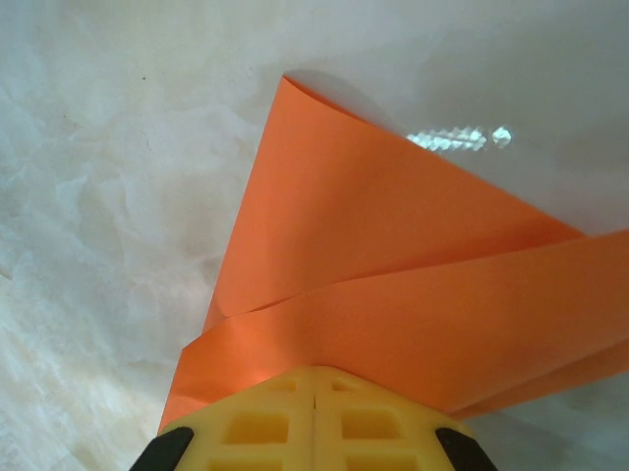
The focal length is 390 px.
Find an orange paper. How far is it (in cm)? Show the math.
Position in the image: (378, 264)
Edge pixels: (227, 252), (583, 382)
Size in the image = √((583 − 227)² + (382 − 252)²) = 379 px
True size ≈ 7.5 cm
Depth = focal length × true size ÷ size in the image = 390 × 7.5 ÷ 379 = 7.7 cm
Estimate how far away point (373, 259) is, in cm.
7.4
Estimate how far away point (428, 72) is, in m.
0.061
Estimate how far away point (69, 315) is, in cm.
15.4
